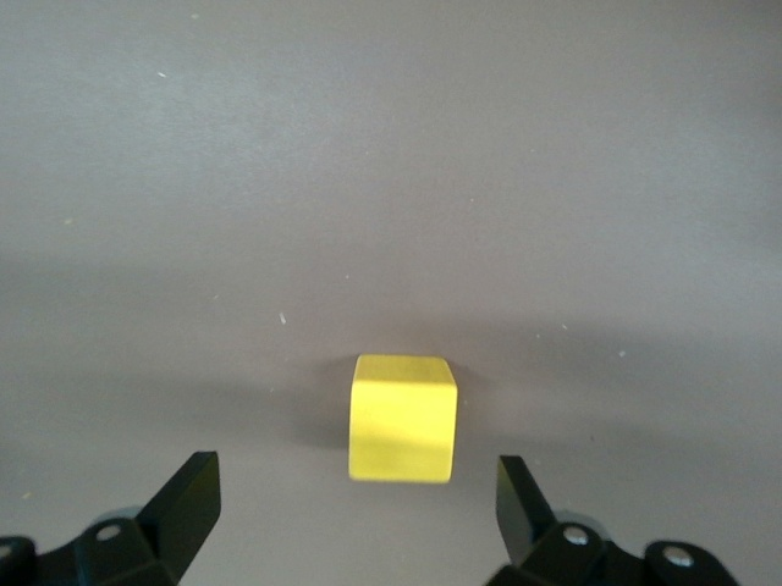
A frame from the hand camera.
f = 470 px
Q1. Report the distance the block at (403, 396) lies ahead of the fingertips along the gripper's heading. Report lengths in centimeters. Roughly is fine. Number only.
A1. 6

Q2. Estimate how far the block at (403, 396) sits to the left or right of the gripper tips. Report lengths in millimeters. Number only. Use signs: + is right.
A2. +16

